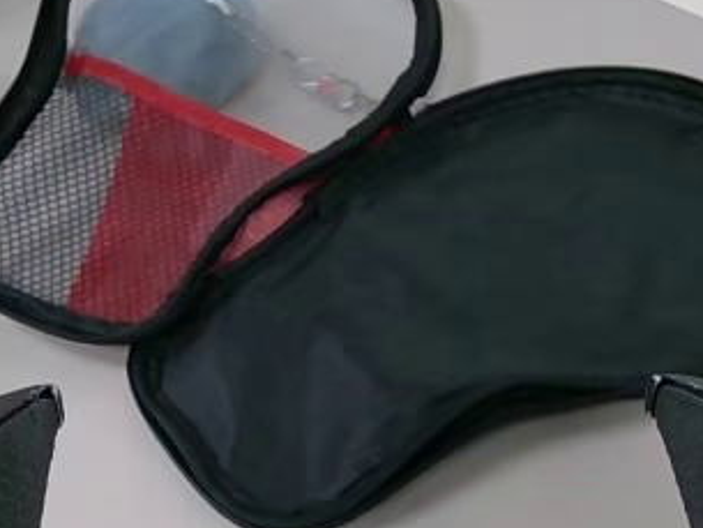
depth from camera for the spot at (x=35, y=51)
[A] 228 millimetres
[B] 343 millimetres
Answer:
[B]
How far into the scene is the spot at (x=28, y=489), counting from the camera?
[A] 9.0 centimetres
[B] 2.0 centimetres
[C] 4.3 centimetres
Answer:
[A]
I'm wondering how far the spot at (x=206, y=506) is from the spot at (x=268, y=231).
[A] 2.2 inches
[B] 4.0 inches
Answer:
[B]
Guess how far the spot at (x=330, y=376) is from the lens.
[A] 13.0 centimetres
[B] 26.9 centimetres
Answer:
[B]
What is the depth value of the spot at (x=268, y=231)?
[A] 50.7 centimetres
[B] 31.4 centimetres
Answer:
[B]
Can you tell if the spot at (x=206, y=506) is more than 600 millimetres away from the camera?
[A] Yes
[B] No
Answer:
[B]
